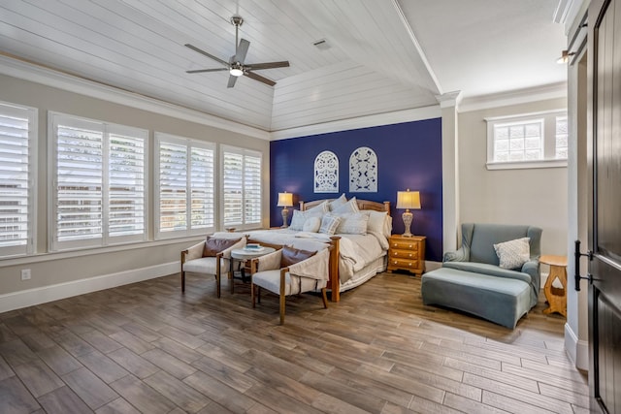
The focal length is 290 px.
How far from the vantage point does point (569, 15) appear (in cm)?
236

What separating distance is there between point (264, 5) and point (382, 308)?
3927 millimetres

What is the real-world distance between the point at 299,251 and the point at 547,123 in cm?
401

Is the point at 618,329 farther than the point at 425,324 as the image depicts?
No

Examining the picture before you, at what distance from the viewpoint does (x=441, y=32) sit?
285 cm

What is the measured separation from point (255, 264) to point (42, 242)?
2.77m

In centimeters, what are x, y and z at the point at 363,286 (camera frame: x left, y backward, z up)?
(-80, -441, -120)

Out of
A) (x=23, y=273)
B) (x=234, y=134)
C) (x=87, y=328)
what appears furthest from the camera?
(x=234, y=134)

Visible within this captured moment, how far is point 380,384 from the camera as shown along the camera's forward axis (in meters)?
2.09

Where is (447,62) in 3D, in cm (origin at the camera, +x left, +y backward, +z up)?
(-163, -348, 172)

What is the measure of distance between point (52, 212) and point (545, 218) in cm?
680

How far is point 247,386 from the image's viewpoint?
2.08 meters

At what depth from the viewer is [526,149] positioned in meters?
4.40

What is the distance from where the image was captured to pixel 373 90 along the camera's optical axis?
5.21 m

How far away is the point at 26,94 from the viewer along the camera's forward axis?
3.61 m

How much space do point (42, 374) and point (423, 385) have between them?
2857 mm

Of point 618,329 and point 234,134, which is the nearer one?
point 618,329

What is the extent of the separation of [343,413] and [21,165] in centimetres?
445

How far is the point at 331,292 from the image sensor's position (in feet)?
13.1

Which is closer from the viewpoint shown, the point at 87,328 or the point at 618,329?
the point at 618,329

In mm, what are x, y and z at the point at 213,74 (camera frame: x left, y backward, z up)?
(1637, -4953, 2255)

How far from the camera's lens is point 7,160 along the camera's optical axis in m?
3.41

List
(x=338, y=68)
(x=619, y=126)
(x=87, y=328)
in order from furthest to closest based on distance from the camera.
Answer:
(x=338, y=68) → (x=87, y=328) → (x=619, y=126)
